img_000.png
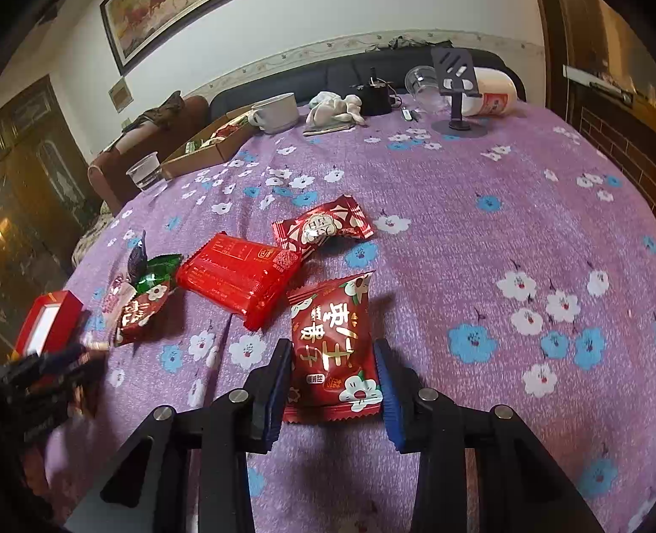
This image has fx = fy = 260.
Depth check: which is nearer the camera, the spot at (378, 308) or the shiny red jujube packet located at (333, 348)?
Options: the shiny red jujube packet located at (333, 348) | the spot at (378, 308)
the shiny red jujube packet located at (333, 348)

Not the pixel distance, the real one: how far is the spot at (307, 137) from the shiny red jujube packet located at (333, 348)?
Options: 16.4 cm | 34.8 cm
34.8 cm

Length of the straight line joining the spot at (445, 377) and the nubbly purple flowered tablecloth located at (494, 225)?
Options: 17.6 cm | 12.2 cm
12.2 cm

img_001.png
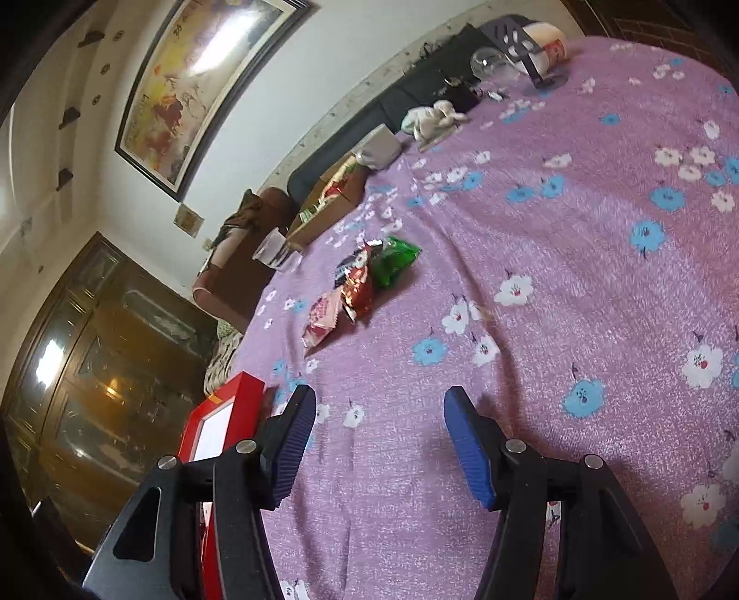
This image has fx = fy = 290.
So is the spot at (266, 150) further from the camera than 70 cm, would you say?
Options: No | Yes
Yes

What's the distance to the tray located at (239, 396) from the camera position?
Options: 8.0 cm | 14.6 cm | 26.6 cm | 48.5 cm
26.6 cm

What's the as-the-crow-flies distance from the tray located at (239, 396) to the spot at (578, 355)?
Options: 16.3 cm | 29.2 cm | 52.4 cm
29.2 cm

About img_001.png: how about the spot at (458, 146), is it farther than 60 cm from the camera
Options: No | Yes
No

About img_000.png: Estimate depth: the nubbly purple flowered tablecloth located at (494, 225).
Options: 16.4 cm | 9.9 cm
16.4 cm

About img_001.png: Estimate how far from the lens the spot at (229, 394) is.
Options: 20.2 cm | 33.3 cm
33.3 cm

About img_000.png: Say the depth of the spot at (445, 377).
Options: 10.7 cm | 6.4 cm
10.7 cm

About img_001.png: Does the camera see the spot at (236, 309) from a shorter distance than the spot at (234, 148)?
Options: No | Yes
Yes

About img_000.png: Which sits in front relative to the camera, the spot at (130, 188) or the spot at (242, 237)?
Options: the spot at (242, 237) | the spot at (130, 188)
the spot at (242, 237)

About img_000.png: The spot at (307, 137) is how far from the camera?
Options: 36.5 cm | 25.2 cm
36.5 cm

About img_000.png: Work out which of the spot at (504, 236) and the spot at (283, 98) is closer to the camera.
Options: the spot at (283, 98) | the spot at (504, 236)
the spot at (504, 236)

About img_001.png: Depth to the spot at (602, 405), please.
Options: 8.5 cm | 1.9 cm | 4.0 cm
8.5 cm

